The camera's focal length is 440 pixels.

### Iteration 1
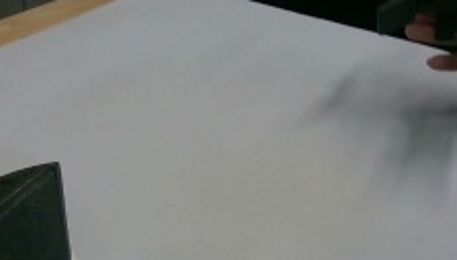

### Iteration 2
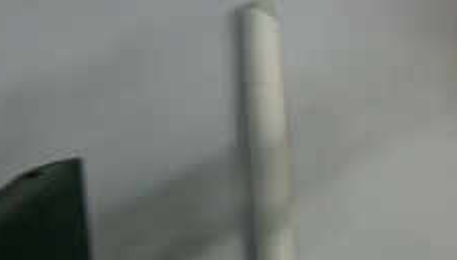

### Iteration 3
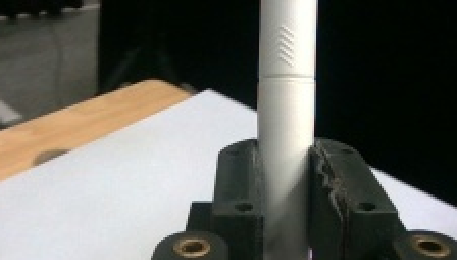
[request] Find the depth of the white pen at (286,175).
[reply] 4.1 inches.
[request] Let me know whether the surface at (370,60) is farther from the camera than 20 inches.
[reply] Yep.
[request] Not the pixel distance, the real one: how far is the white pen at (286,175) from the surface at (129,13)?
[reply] 61.9 inches.
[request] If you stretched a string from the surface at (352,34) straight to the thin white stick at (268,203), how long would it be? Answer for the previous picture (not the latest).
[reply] 2.9 inches.
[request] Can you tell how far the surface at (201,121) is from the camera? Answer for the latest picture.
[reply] 22.5 inches.
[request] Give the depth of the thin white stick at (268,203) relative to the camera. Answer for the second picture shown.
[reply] 5.8 inches.
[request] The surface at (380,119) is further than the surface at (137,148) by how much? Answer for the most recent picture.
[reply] 24.0 inches.
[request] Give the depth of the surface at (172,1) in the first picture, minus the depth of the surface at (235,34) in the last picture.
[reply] -28.0 inches.
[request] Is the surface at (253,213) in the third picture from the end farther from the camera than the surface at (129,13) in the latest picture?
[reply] Nope.
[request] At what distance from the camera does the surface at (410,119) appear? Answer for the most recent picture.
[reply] 41.7 inches.
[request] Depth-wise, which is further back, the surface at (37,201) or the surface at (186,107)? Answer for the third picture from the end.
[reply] The surface at (186,107).
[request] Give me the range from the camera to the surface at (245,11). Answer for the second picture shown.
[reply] 6.2 inches.
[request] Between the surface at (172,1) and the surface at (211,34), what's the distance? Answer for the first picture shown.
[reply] 4.8 inches.
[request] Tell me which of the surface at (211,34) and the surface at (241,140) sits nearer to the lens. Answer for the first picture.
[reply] The surface at (241,140).
